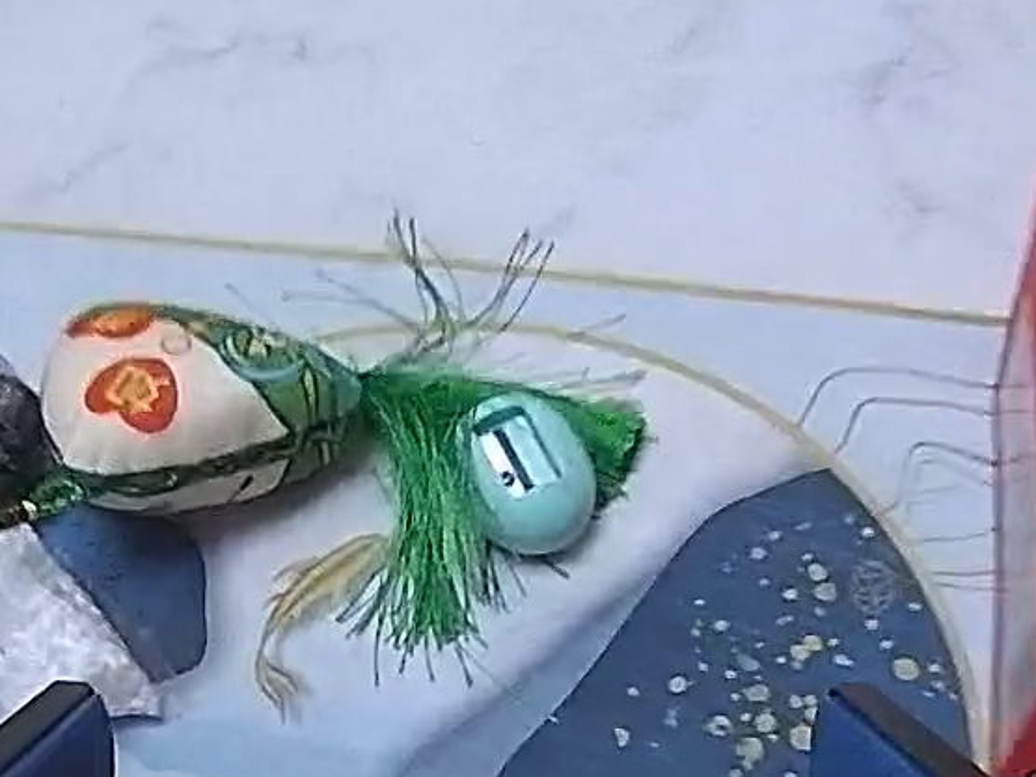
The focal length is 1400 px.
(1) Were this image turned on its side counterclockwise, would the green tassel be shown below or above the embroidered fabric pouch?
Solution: above
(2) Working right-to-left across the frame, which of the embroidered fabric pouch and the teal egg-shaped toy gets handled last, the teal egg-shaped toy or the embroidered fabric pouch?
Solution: the embroidered fabric pouch
